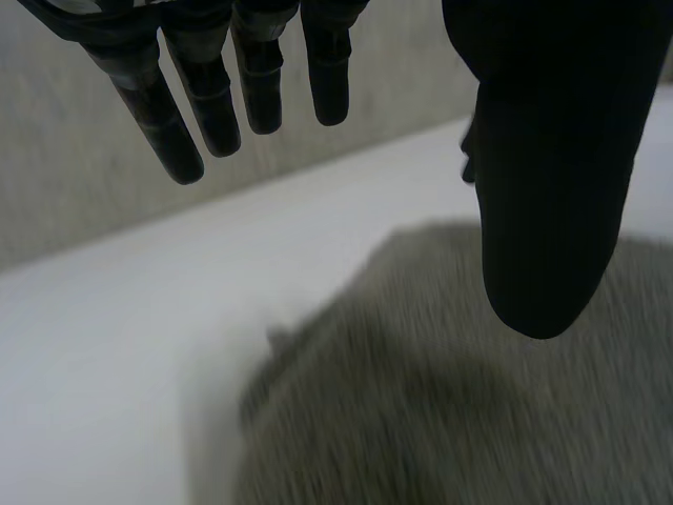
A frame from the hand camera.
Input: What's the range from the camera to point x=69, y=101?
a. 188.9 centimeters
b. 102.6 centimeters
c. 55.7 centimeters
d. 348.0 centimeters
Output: c.
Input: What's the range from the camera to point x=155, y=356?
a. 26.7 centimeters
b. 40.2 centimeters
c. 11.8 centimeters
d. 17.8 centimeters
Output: b.
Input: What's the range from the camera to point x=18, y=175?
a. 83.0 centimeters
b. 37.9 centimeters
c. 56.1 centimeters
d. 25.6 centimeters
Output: c.
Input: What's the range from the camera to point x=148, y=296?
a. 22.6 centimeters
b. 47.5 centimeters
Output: b.
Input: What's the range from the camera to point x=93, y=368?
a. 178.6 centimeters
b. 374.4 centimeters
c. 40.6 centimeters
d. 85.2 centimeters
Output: c.
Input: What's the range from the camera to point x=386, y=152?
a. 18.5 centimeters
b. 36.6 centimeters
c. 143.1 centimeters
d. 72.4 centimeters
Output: d.
